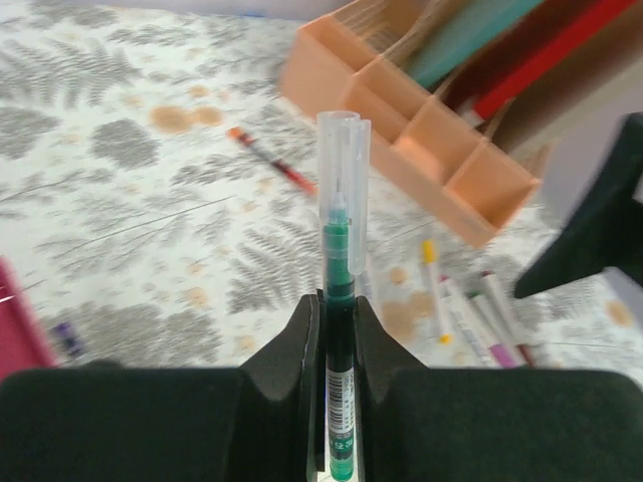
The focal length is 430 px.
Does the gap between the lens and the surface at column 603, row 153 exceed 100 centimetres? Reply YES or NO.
NO.
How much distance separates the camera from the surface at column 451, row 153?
53.6 centimetres.
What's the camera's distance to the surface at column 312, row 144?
52.1 centimetres.
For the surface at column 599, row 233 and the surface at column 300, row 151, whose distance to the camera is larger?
The surface at column 300, row 151.
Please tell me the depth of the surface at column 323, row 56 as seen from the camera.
48.2 centimetres.
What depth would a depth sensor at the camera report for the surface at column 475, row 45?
47.1 centimetres.
